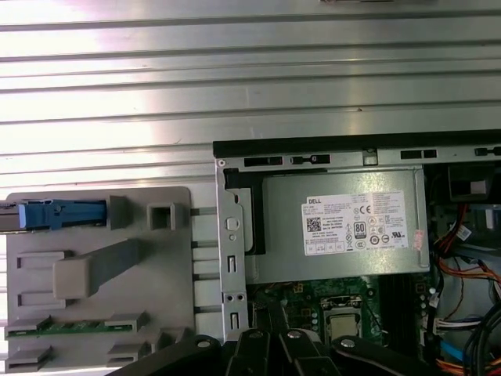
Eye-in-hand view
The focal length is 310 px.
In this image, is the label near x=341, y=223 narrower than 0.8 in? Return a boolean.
False
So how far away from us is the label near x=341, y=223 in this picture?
Roughly 0.225 m from the viewpoint.
